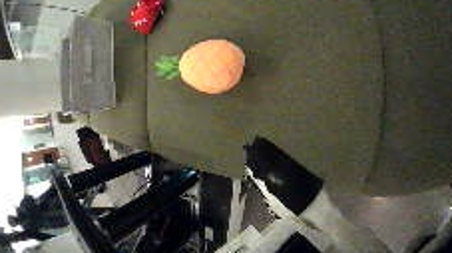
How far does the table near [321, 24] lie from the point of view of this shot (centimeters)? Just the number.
19.5
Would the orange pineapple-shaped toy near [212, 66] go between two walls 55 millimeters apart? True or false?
false
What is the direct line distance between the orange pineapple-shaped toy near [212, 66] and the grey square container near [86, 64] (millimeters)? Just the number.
458
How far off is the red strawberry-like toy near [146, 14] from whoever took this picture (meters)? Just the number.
0.317
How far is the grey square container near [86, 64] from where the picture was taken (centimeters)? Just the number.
40.1
